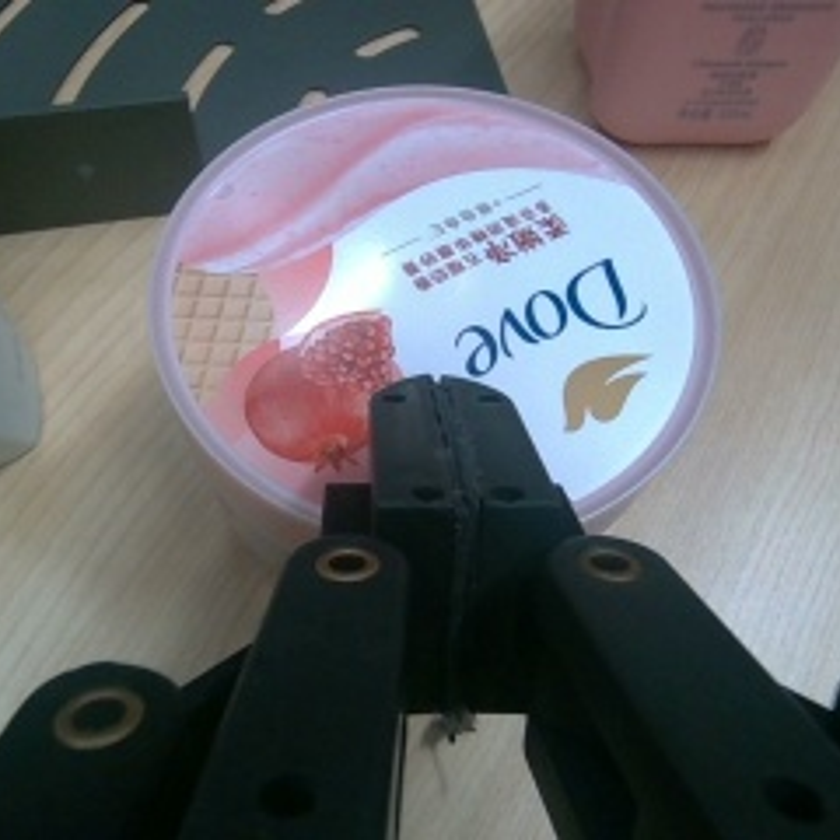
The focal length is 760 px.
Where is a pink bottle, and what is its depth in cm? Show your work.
Pixel: (712, 71)
Endpoints: (589, 71), (831, 71)
Apparent size = 831 - 589 = 242 px
Physical size ~ 6.9 cm
Depth = focal length * physical size / apparent size = 760 * 6.9 / 242 = 21.7 cm
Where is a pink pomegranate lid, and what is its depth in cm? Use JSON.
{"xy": [421, 232], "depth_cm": 13.9}
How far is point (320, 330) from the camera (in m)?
0.128
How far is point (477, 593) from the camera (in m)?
0.080
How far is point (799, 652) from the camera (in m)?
0.170
